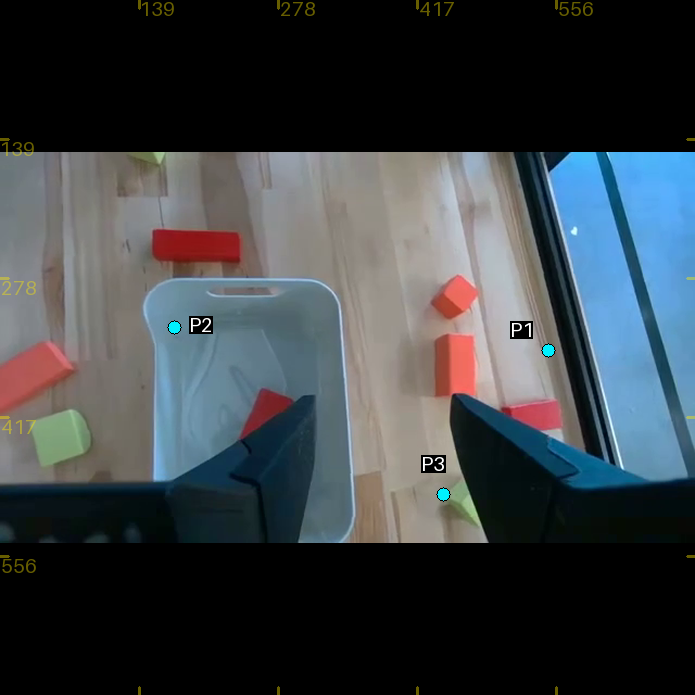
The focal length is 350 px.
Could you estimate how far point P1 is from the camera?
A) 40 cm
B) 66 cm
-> A
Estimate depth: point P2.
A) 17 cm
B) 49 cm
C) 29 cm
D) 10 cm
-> C
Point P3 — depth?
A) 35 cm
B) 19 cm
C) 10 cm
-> A
